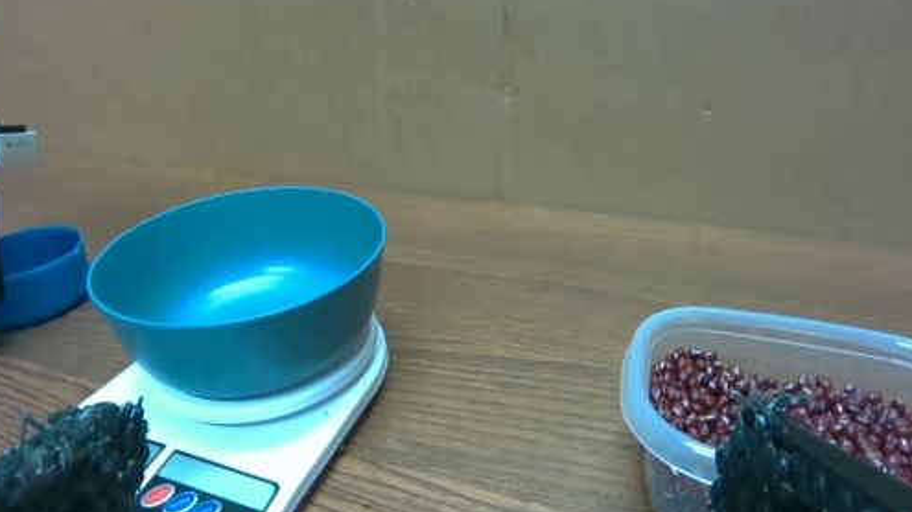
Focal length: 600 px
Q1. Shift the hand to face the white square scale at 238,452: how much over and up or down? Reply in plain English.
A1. I'd say 0.107 meters to the left and 0.171 meters down.

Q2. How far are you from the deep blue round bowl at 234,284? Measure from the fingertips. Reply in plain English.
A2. That's about 0.357 meters.

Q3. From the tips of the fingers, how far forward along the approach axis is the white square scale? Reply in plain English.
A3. 0.160 meters from the fingertips.

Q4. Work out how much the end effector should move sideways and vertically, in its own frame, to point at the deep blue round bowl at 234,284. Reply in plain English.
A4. The in-plane displacement from the gripper axis to the deep blue round bowl at 234,284 amounts to 0.147 meters to the left and 0.147 meters down.

